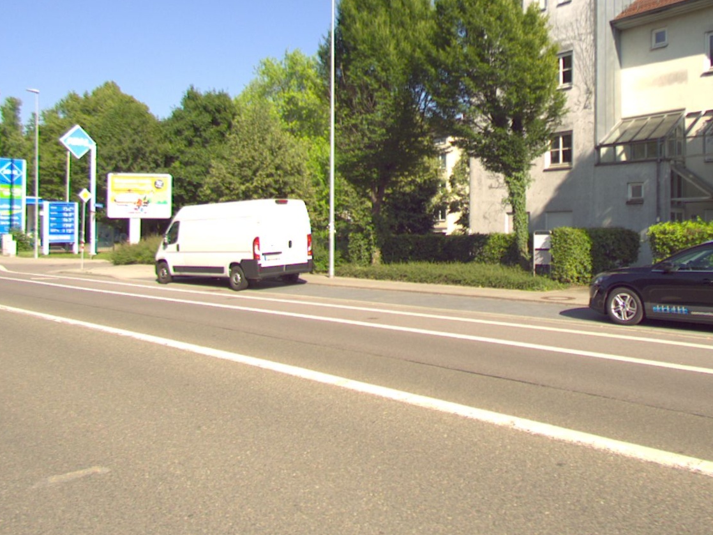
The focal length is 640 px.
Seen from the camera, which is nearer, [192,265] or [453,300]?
[453,300]

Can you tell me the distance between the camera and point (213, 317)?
1197 cm

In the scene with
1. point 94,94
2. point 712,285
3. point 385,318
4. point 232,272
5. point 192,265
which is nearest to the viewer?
point 712,285

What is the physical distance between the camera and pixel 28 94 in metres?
41.2

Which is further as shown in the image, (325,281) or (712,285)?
(325,281)

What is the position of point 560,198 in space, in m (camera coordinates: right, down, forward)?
(7.26, -2.39, 21.95)

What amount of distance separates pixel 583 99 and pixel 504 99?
6.82m

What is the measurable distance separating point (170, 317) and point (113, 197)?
34531 mm

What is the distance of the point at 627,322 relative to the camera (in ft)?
33.6

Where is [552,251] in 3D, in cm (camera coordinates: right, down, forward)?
(602, -45, 1907)

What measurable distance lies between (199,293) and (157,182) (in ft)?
91.1

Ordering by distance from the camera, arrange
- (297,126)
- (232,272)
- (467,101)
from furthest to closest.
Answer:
(297,126), (232,272), (467,101)

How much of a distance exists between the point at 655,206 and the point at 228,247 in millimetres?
12952

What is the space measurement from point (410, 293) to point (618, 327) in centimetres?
689

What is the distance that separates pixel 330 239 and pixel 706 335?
56.8 feet

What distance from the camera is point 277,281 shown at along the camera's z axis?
19547mm

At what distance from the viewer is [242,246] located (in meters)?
18.1

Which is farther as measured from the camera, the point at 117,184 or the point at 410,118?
the point at 117,184

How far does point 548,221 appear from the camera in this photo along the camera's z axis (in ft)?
73.5

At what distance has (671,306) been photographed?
31.4 ft

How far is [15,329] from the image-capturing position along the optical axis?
10.5 meters

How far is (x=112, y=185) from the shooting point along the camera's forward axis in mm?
43533

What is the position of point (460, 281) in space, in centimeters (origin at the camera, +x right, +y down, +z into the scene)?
(291, 39, 1756)
